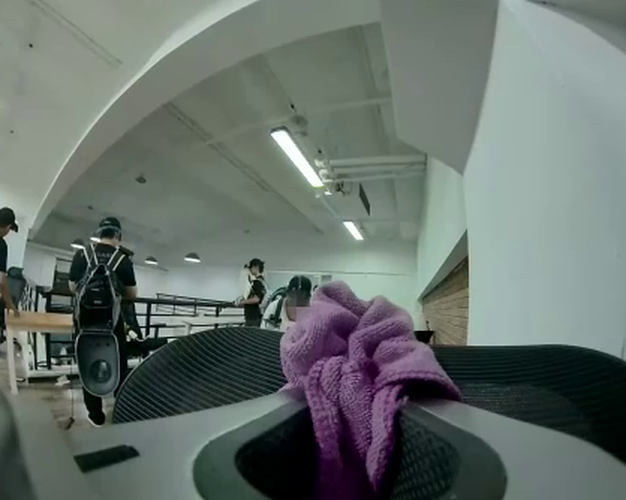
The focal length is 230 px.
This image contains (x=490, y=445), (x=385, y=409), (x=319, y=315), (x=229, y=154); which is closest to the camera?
(x=490, y=445)

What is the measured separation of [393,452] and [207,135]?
12.657 feet

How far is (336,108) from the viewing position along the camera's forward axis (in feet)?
7.389

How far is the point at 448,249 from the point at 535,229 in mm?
944

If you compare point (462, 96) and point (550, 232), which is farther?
point (462, 96)

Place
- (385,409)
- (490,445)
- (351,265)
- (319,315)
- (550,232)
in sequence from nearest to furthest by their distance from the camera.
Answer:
(490,445) < (385,409) < (319,315) < (550,232) < (351,265)

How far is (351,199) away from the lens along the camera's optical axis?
11.864ft

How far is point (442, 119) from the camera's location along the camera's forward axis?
0.409 m

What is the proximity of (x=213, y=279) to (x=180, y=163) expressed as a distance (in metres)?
2.855

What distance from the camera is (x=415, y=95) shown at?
41.5 centimetres

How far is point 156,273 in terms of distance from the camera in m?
5.801

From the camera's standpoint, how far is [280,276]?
5.476 metres

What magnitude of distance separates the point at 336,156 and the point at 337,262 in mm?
2665

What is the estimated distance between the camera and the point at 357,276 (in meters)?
5.183

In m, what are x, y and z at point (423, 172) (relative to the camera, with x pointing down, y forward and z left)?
(-0.989, 2.545, -1.315)

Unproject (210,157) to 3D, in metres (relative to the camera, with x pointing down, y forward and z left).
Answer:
(-1.497, 3.572, 1.676)

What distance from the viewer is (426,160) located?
2.346 m

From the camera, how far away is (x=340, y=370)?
0.092m

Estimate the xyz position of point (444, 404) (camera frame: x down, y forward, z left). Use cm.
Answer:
(6.5, 7.1, -5.3)

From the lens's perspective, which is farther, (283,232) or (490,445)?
(283,232)

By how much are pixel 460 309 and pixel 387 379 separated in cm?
147.9

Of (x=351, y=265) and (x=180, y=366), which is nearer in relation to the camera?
(x=180, y=366)

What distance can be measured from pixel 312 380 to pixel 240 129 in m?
3.389
